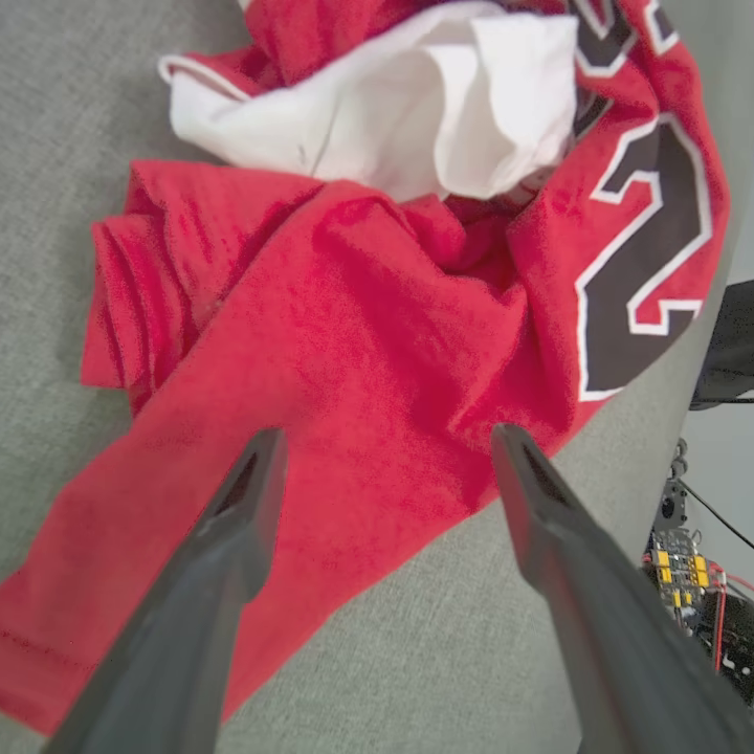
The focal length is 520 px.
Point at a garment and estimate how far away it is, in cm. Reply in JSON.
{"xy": [319, 310], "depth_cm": 14.8}
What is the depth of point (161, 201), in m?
0.131
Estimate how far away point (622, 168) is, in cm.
16.2
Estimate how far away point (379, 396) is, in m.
0.158
